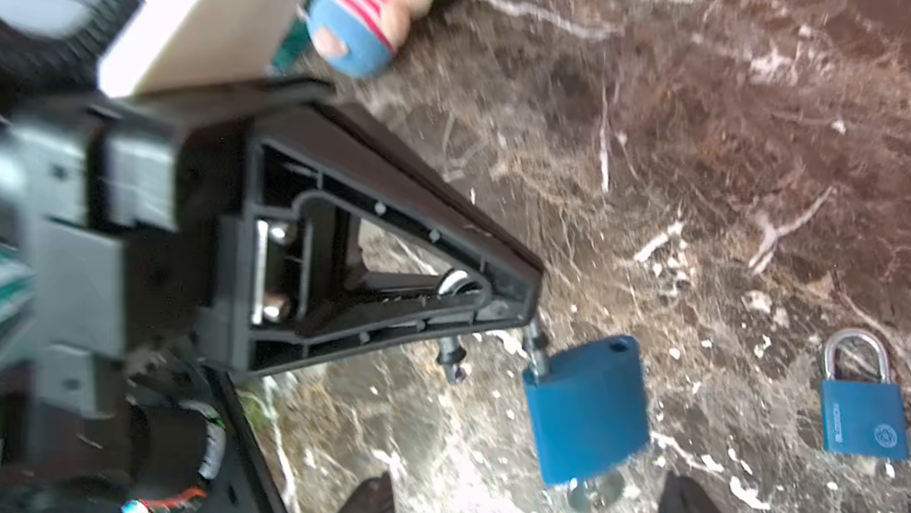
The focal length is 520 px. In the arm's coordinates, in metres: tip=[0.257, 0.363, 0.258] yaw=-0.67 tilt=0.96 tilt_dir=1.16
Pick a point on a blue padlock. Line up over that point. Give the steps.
Blue padlock: pixel (863, 412)
Where the gripper would land: (661, 485)
Gap right in the picture ≈ 0.108 m
Gap up in the picture ≈ 0.031 m
Picture right, in the arm's axes = (cos(yaw), sin(yaw)) = (cos(-0.67), sin(-0.67)) = (0.784, -0.621)
Picture up, in the arm's axes = (-sin(yaw), cos(yaw)) = (0.621, 0.784)
Move = gap right · picture right + gap up · picture up = 0.108 · (0.784, -0.621) + 0.031 · (0.621, 0.784) = (0.104, -0.043) m
New position = tip + move = (0.257, 0.363) + (0.104, -0.043) = (0.361, 0.320) m
Length of the move = √(0.104² + (-0.043)²) = 0.113 m
Lined up already (within 0.02 m)? 0.113 ≥ 0.02, so no
